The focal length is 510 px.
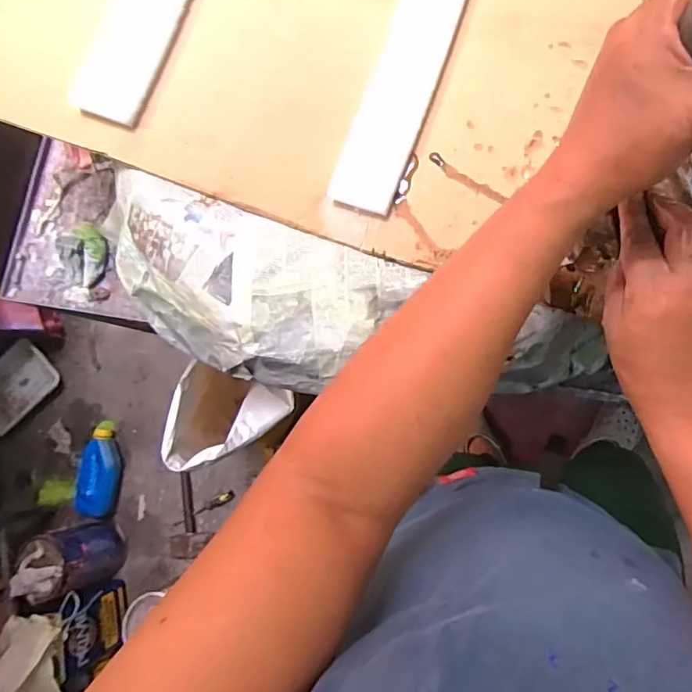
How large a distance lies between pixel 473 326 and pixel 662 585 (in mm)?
224

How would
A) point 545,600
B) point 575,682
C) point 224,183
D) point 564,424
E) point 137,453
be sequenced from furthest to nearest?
point 137,453
point 564,424
point 224,183
point 545,600
point 575,682

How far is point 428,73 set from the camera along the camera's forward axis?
1.837 ft

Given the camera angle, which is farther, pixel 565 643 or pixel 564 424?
pixel 564 424

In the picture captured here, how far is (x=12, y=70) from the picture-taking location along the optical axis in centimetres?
77.0

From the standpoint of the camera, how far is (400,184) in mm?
564

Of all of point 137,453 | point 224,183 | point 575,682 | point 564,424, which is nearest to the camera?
point 575,682

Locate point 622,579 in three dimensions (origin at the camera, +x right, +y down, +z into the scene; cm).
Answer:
(18.3, 15.3, 32.6)

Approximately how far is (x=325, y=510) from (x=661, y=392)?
236 millimetres

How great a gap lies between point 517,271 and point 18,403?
1851mm

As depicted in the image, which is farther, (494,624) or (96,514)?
(96,514)

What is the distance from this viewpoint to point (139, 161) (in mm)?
601

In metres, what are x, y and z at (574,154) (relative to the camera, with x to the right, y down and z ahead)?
(0.128, -0.108, 0.267)

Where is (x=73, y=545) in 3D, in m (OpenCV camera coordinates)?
(-0.719, 0.528, 1.504)

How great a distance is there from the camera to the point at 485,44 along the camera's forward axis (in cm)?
54.1

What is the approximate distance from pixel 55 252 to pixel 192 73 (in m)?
0.461

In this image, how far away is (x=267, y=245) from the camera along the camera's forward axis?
22.71 inches

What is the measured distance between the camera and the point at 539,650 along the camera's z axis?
27.3cm

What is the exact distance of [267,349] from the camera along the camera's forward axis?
547mm

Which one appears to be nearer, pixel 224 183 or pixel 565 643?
pixel 565 643

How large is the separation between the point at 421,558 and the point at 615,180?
0.951ft

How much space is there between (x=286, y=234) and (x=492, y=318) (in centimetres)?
35.1

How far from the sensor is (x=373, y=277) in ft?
1.800
